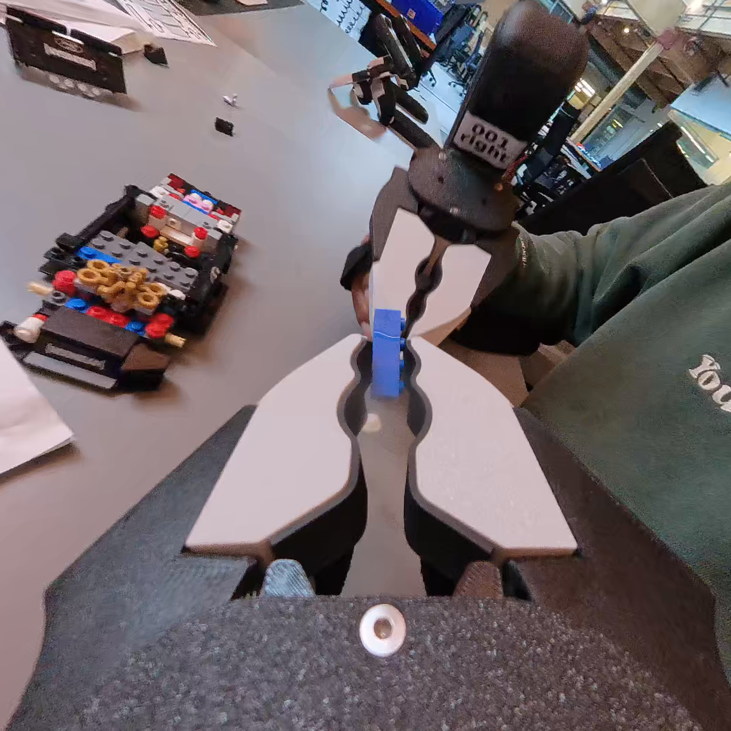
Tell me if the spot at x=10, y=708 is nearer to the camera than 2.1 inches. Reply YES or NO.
NO

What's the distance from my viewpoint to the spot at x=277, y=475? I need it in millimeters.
The spot at x=277, y=475 sits about 76 millimeters away.

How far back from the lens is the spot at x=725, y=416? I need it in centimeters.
The spot at x=725, y=416 sits about 19.5 centimeters away.

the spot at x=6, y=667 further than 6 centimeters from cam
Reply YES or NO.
YES

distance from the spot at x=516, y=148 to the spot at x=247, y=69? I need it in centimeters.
I get 46.5 centimeters.

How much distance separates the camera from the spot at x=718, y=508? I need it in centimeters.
Maybe 17.8 centimeters.

